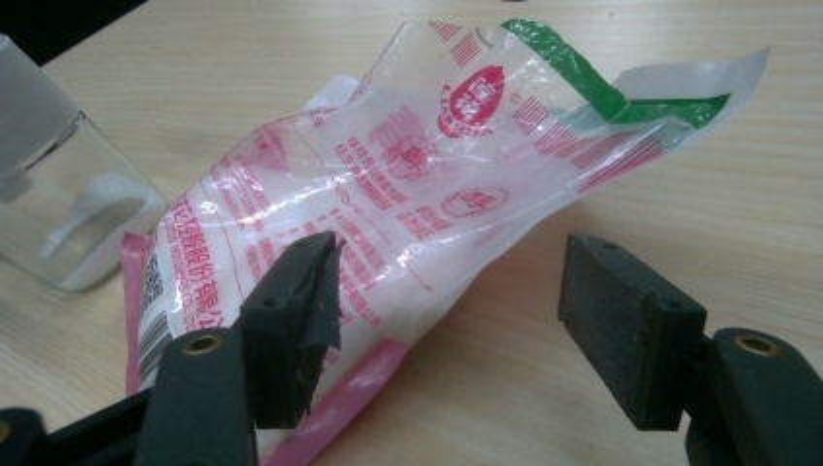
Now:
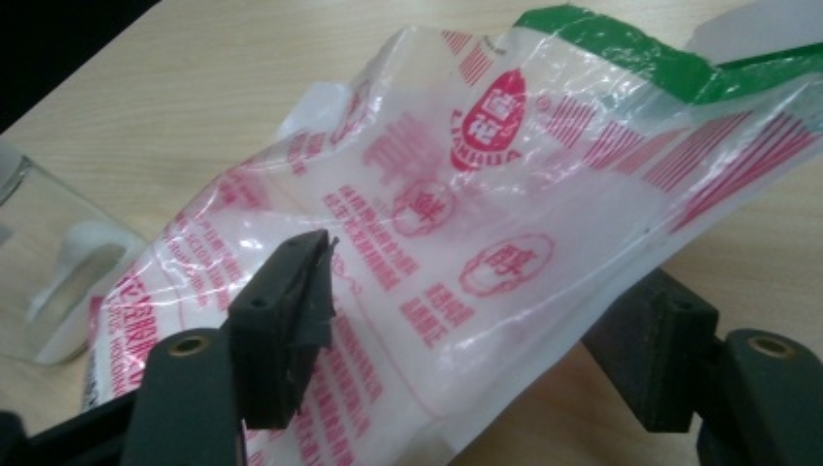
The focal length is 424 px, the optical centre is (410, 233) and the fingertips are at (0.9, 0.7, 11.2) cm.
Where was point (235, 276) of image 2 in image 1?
[264, 205]
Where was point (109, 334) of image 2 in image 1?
[169, 242]
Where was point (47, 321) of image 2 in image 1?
[66, 258]
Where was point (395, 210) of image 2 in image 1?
[389, 159]
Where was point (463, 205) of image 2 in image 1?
[444, 161]
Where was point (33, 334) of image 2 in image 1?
[52, 268]
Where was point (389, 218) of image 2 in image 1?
[385, 165]
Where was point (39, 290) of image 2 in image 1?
[54, 229]
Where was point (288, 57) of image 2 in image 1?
[297, 55]
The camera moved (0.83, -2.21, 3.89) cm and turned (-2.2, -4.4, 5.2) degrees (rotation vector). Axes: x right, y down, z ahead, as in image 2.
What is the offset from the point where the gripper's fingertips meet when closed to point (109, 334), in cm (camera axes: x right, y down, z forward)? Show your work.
Same point in image 1: (169, 242)
Lens distortion: small
Without the rotation = (169, 242) rotated by (2.2, 4.4, -5.2) degrees = (212, 245)
Shift in x = 212 - 109 = 103 px
Pixels from centre = 212 - 410 = -198 px
Depth = (focal length * move right - pixels from centre * move ahead) / shift = (424 * 0.83 - (-198) * 3.89) / 103 = (351.92 - (-770.22)) / 103 = 1122.14 / 103 = 10.9 cm
Right of the camera = (x - centre x) * depth / focal length = (109 - 410) * 10.9 / 424 = -7.7 cm
Down from the camera = (y - centre y) * depth / focal length = (334 - 233) * 10.9 / 424 = 2.6 cm
From the fingertips = (right, down, depth) - fingertips = (-7.7, 2.6, 10.9) - (0.9, 0.7, 11.2) = (-8.6, 1.9, -0.3) cm
Between the fingers? no
